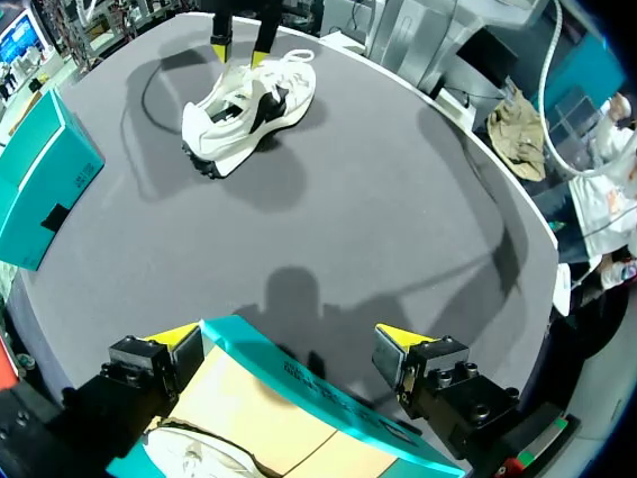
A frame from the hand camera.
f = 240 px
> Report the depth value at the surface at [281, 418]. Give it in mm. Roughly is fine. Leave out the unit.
252
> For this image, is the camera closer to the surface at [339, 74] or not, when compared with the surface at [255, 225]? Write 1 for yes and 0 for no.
0
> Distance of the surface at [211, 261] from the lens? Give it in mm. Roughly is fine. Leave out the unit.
305
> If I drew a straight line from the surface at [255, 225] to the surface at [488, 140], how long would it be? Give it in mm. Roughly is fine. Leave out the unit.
1565
